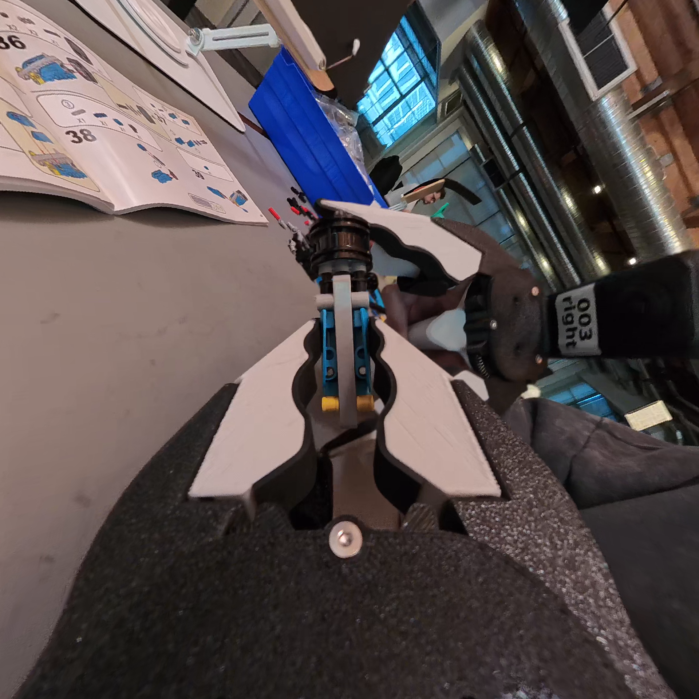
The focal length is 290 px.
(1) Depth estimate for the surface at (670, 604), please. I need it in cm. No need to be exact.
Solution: 22cm
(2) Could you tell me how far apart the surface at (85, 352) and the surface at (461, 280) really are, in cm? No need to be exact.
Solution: 19cm
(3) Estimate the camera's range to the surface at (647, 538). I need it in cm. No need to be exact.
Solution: 26cm
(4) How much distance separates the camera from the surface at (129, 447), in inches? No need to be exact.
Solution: 5in
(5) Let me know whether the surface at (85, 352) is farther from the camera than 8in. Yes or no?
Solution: no
